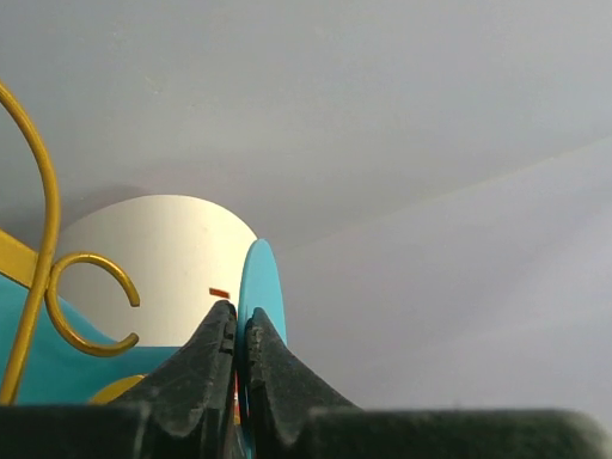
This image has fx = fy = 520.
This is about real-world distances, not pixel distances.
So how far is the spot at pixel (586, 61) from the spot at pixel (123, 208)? Around 20.5 inches.
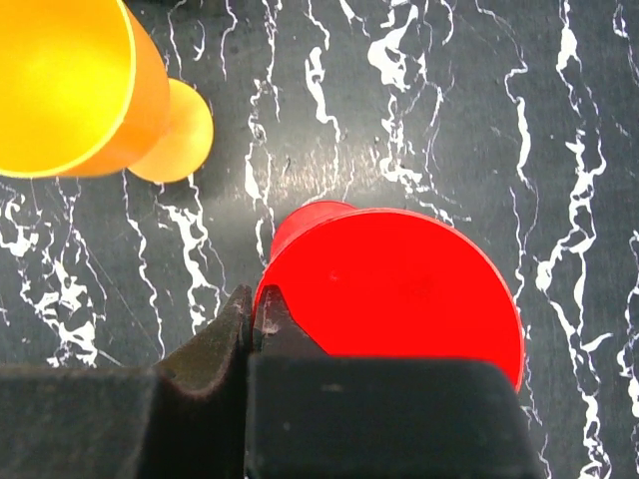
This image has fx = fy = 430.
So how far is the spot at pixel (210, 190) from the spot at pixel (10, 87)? Around 5.8 inches.
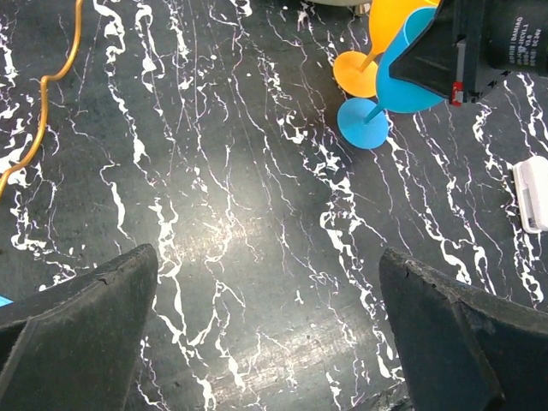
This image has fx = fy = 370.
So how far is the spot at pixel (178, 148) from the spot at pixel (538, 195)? Around 19.0 inches.
